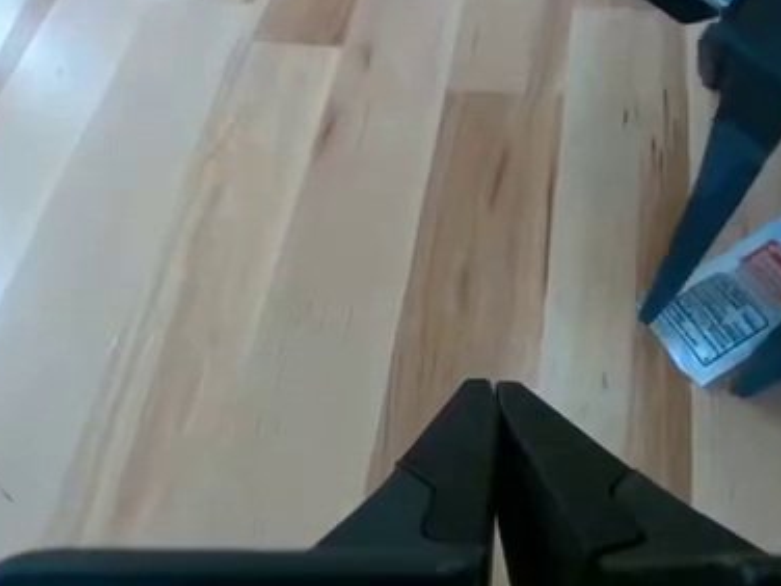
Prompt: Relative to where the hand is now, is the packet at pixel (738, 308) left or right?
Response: Right.

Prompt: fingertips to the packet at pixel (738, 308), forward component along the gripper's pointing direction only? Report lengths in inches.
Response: 4in.

